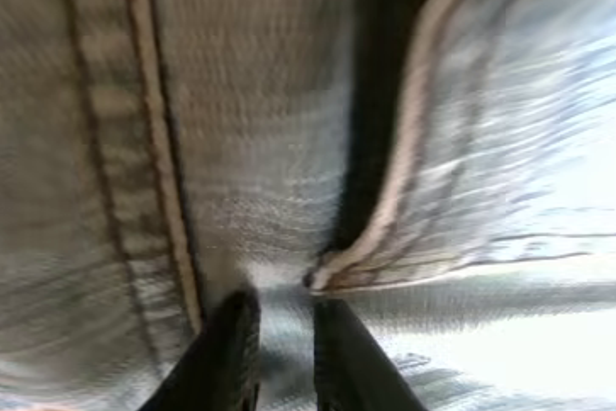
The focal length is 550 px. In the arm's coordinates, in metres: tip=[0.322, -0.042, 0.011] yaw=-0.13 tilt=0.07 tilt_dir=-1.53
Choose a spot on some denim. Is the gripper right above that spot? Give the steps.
Denim: pixel (387, 63)
Where the gripper would land: (285, 264)
Gap right in the picture ≈ 0.016 m
Gap up in the picture ≈ 0.042 m
Picture right, in the arm's axes = (cos(yaw), sin(yaw)) = (cos(-0.13), sin(-0.13)) = (0.992, -0.130)
Picture up, in the arm's axes = (-sin(yaw), cos(yaw)) = (0.130, 0.992)
Move = gap right × picture right + gap up × picture up = 0.016 × (0.992, -0.130) + 0.042 × (0.130, 0.992) = (0.021, 0.040) m
Target = tip + move = (0.322, -0.042) + (0.021, 0.040) = (0.343, -0.002) m
Length of the move = √(0.021² + 0.040²) = 0.045 m
Lined up (within 0.02 m)? 0.045 ≥ 0.02, so no
